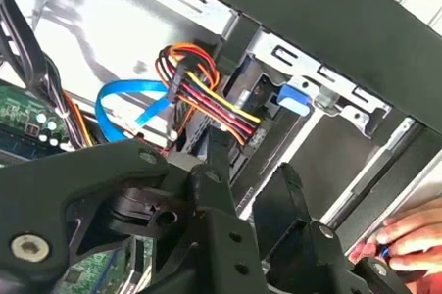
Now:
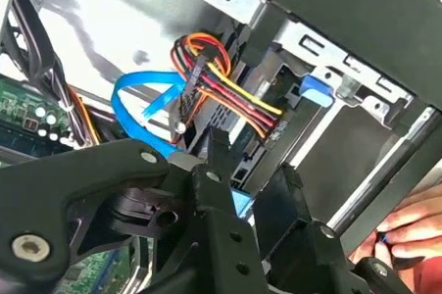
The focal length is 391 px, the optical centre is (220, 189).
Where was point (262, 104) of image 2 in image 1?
[241, 113]
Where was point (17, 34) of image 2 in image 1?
[11, 43]
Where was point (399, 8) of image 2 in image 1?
[369, 19]
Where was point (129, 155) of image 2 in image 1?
on the gripper
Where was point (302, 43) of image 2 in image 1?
[275, 53]
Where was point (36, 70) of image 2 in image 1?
[30, 76]
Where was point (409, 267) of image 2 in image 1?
[411, 280]
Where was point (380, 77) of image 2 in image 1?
[356, 87]
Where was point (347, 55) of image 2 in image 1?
[320, 65]
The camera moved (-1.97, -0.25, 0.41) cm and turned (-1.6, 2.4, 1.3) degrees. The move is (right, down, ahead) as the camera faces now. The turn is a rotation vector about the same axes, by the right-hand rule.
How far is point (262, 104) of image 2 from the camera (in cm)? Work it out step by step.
In image 1: (241, 113)
Lens distortion: small
With the camera's turn undone = (241, 113) rotated by (1.6, -2.4, -1.3) degrees = (223, 101)
Disparity in x = 223 - 262 = -39 px
Pixels from centre = 223 - 220 = 3 px
Depth = (focal length * move right - pixels from centre * move ahead) / disparity = (391 * (-1.97) - 3 * 0.41) / (-39) = (-770.27 - 1.23) / (-39) = -771.5 / (-39) = 19.8 cm
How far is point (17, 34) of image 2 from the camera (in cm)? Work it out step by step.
In image 1: (11, 43)
Lens distortion: small
With the camera's turn undone = (11, 43) rotated by (1.6, -2.4, -1.3) degrees = (-17, 32)
Disparity in x = -17 - 17 = -34 px
Pixels from centre = -17 - 220 = -237 px
Depth = (focal length * move right - pixels from centre * move ahead) / disparity = (391 * (-1.97) - (-237) * 0.41) / (-34) = (-770.27 - (-97.17)) / (-34) = -673.1 / (-34) = 19.8 cm
